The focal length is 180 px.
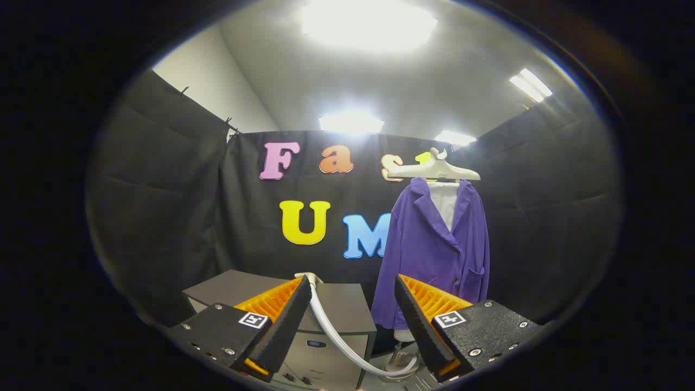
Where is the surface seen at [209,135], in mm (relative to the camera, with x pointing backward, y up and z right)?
(-793, 499, -927)

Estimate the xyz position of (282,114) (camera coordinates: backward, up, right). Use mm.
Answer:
(-2325, 1578, -1101)

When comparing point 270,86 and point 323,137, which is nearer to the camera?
point 323,137

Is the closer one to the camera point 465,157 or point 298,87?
point 465,157

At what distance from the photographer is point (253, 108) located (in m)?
1.61

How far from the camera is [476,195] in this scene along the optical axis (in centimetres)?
54.0

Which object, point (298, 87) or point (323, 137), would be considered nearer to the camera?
point (323, 137)

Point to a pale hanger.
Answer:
(434, 170)

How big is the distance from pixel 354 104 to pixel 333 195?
6.294 feet

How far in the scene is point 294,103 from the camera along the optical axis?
81.41 inches

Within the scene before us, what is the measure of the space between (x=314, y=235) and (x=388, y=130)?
8.934 ft

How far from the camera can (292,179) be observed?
1.07 meters

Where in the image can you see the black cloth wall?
[162, 216]

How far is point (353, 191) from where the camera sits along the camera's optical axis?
111.0cm

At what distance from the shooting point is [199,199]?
2.437 feet

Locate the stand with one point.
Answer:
[401, 358]

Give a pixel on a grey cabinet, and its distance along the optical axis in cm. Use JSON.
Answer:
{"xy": [337, 310], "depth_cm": 37.7}

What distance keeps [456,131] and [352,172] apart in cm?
281.4

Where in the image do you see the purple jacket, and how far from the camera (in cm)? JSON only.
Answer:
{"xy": [429, 255], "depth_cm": 50.1}

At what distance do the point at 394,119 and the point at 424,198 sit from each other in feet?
8.54

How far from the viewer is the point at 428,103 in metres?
2.01

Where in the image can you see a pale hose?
[336,338]

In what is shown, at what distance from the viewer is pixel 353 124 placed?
261.8 cm
